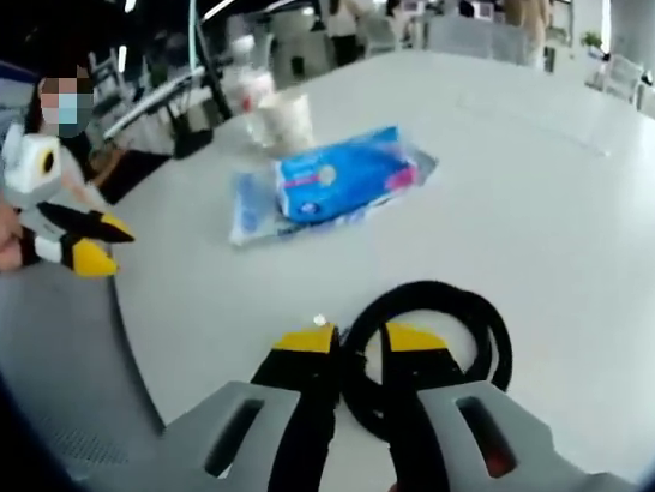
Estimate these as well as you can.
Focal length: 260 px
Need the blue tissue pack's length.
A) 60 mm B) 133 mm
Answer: B
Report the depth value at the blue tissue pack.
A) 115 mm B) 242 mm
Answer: B
